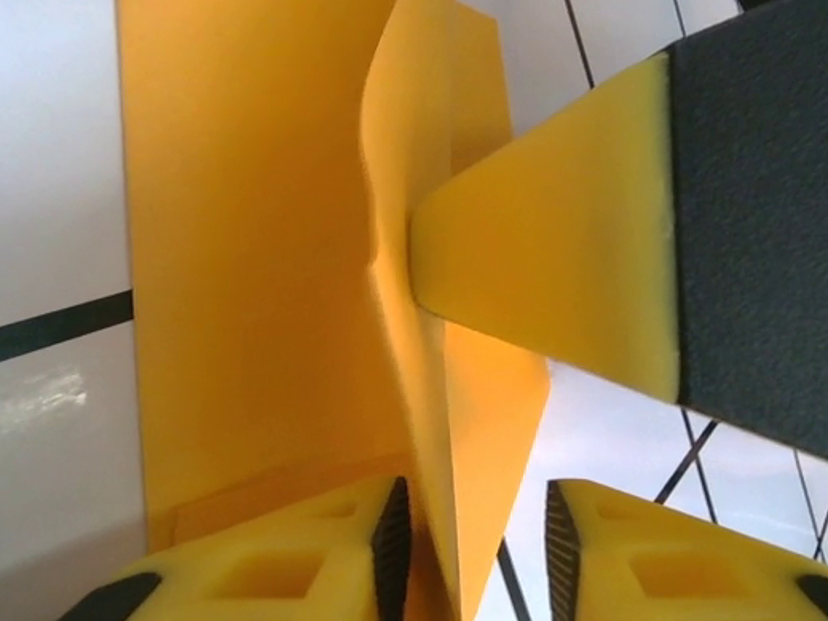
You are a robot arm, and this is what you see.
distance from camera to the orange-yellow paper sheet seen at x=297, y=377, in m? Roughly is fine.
0.10
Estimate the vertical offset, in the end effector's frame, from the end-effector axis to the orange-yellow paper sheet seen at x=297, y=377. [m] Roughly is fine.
up by 0.01
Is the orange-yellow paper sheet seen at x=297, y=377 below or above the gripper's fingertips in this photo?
above
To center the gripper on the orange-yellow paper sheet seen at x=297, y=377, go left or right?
left
